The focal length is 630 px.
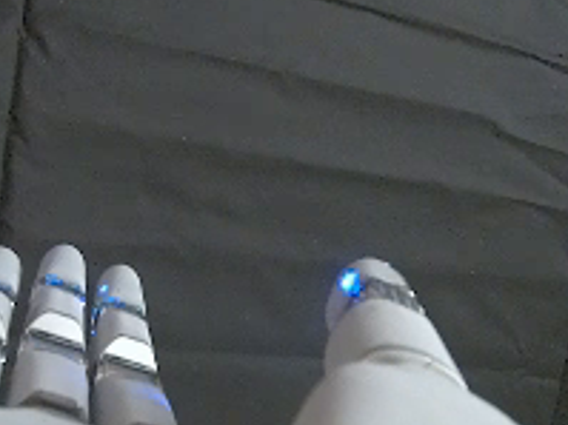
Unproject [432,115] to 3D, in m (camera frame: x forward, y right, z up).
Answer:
(0.798, 0.164, 0.103)

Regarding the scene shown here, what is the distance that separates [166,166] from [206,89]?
0.286 ft

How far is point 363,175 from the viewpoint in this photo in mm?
761

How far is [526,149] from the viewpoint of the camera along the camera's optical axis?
85.7 centimetres

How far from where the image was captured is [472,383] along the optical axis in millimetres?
846

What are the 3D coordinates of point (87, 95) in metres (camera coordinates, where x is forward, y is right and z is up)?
(0.610, -0.199, 0.107)

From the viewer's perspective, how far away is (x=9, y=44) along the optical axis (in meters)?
0.573

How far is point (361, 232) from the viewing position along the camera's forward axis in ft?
2.504

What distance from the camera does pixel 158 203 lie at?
0.649 metres

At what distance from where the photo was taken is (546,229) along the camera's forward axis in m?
0.878

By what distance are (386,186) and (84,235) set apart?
1.176 feet

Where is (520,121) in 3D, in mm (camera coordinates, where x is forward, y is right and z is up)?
(851, 278, 100)

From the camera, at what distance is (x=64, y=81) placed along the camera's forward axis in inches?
23.57

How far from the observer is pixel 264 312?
2.333 ft

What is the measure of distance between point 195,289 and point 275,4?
297 millimetres
